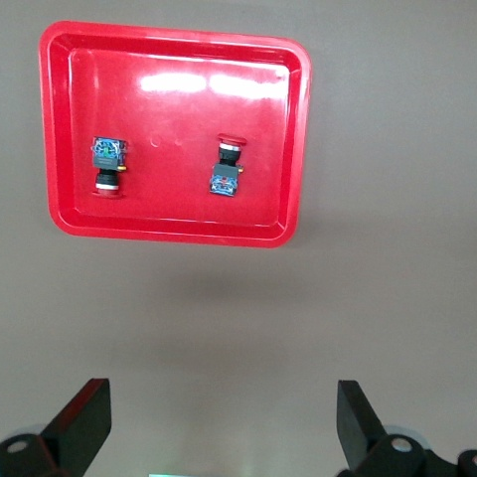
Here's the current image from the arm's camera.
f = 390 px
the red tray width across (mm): 330
